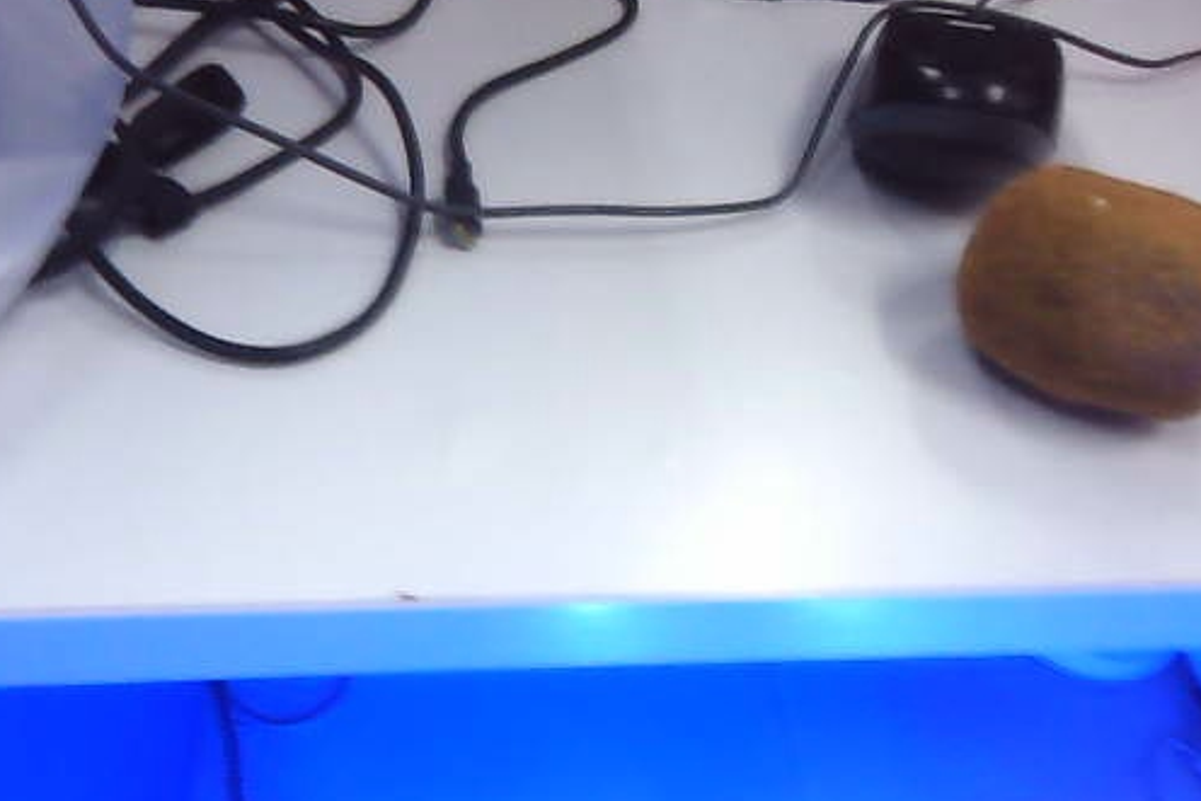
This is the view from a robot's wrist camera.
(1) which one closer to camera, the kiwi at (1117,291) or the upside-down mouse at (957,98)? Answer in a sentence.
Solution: The kiwi sits closer.
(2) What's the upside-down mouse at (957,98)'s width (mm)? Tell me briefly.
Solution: 52mm, roughly.
